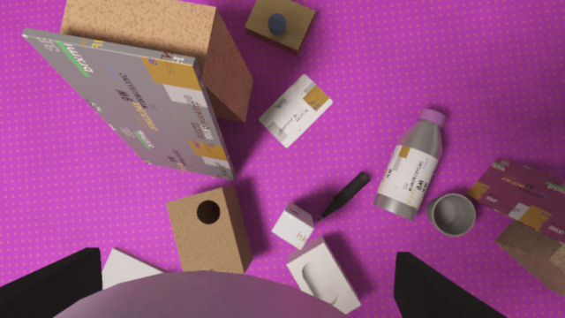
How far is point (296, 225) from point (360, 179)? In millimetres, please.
142
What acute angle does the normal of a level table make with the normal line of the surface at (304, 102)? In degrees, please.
0
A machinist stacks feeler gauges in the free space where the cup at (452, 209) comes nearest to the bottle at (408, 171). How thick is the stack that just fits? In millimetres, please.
12
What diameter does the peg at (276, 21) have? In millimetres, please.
22
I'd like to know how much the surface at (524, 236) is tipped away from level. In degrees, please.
90
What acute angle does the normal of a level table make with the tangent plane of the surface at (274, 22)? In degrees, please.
90
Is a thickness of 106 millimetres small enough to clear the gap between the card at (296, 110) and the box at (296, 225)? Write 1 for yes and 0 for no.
0
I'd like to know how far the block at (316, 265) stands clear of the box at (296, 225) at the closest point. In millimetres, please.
17
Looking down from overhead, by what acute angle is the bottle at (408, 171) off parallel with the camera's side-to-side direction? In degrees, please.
67
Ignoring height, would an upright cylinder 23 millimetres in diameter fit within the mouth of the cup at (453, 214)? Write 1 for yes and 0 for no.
1
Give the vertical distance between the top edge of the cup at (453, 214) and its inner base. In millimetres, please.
39
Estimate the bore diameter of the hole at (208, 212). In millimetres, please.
27
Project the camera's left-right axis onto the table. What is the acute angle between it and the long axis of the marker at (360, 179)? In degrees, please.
43
